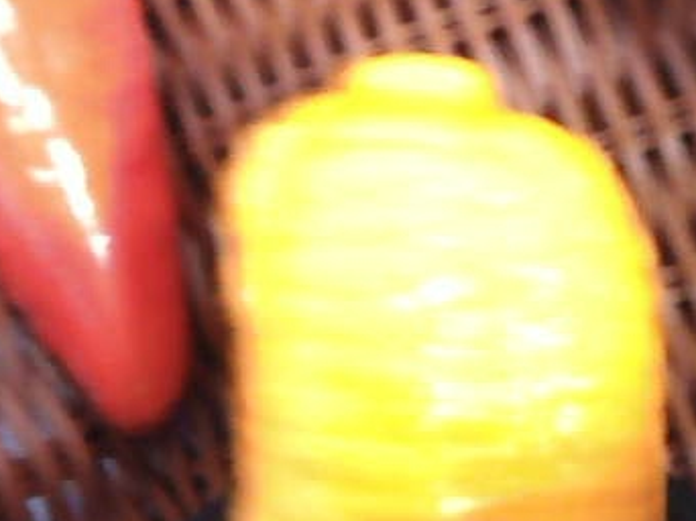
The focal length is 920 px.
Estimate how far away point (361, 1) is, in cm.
13.3
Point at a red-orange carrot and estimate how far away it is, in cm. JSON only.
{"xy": [17, 86], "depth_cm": 10.9}
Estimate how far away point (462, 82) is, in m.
0.09
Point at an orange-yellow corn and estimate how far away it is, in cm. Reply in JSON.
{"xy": [442, 432], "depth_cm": 7.8}
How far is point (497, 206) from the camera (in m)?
0.08
